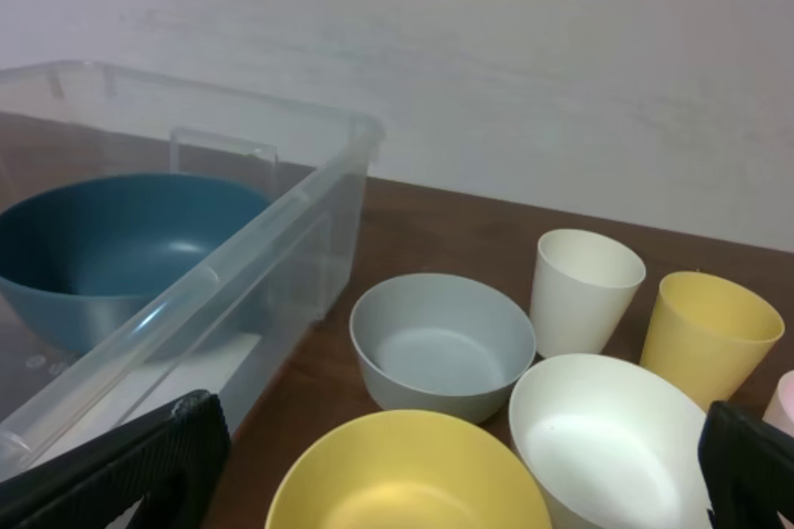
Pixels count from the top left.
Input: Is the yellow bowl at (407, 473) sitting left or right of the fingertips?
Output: Pretty sure it's left.
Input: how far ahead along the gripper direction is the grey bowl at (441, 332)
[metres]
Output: Looks like 0.250 m.
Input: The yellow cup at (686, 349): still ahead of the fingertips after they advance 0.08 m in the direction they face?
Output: yep
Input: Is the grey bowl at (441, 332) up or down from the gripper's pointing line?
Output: To aim directly at the grey bowl at (441, 332), the end effector must shift, in its own frame, down.
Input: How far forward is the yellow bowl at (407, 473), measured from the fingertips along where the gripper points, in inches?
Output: Close to 4.7 in.
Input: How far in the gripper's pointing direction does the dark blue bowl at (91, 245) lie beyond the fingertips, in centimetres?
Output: About 25.0 cm along the axis.
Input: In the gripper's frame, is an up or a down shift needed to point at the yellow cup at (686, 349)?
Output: For pointing at the yellow cup at (686, 349), the required vertical shift in the gripper's own frame is down.
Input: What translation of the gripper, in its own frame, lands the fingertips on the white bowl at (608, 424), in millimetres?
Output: Using the gripper's own axes, the move from the fingertips to the white bowl at (608, 424) is 97 mm to the right, 160 mm down and 174 mm forward.
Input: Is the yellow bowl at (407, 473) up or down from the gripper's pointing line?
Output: For pointing at the yellow bowl at (407, 473), the required vertical shift in the end effector's frame is down.
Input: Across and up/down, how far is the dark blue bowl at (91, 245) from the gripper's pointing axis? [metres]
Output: It's 0.263 m to the left and 0.068 m down.
